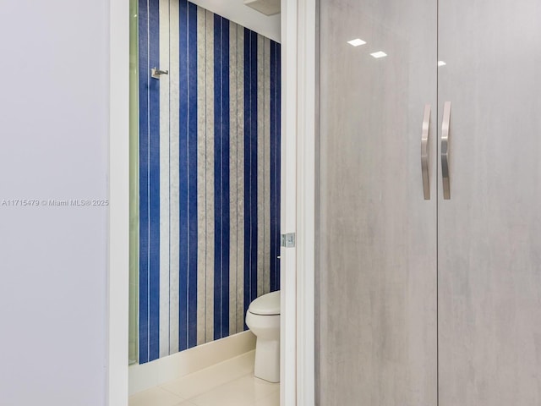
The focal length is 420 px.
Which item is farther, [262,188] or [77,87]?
[262,188]

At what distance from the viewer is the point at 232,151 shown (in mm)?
2889

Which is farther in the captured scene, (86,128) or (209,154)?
(209,154)

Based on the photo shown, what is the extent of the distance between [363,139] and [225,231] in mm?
1392

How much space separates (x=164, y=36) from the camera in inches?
97.4

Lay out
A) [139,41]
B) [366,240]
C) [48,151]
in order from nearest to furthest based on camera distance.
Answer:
[48,151]
[366,240]
[139,41]

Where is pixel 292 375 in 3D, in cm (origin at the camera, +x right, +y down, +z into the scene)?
(9, 75, 182)

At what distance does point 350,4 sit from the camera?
70.1 inches

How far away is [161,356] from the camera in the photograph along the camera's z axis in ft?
8.14

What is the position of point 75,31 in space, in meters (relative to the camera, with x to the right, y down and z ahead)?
(-0.54, -0.47, 1.16)

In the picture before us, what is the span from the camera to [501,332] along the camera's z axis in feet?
4.69

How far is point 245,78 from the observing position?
2979mm

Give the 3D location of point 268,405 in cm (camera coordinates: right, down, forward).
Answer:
(-1, 106, 220)

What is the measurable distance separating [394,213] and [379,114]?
15.9 inches

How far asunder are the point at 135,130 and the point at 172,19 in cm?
126

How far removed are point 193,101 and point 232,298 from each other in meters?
1.36

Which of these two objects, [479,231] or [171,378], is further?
[171,378]

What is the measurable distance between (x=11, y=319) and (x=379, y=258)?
127 cm

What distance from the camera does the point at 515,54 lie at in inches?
55.1

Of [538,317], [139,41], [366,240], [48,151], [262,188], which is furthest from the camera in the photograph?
[262,188]

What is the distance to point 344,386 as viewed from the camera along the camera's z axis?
1806 millimetres

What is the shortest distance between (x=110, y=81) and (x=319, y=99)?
0.96 m

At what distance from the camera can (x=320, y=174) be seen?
1877mm
